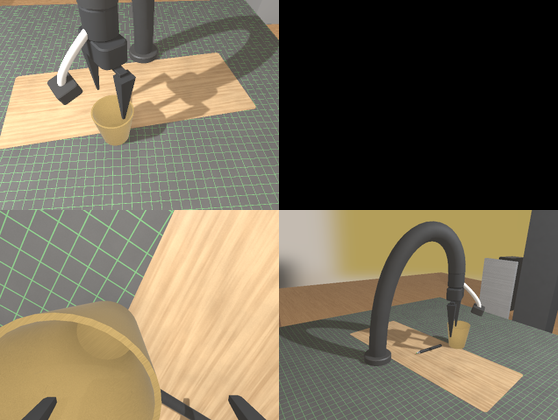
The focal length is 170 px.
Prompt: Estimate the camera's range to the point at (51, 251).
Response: 5.6 inches.

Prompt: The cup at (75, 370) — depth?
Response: 5.5 inches.

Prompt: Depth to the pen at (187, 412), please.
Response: 6.7 inches.

